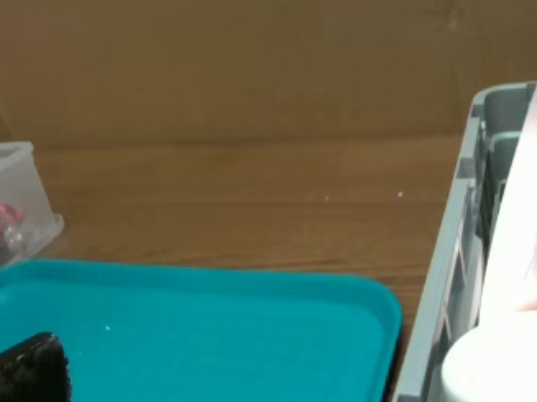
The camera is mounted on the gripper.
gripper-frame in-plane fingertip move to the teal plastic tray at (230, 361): Left: 0.061 metres, down: 0.196 metres.
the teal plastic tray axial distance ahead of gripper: 0.201 metres.
